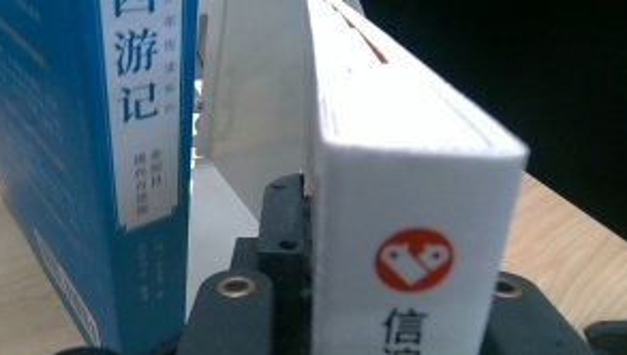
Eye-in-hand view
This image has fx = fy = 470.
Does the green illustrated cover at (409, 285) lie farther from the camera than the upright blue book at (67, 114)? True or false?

false

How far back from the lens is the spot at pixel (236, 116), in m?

0.316 m

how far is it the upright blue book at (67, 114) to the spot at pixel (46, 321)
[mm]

164 mm

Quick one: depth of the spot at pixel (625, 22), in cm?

78.8 cm

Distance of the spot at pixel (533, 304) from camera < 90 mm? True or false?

true

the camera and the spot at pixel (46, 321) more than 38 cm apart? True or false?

false

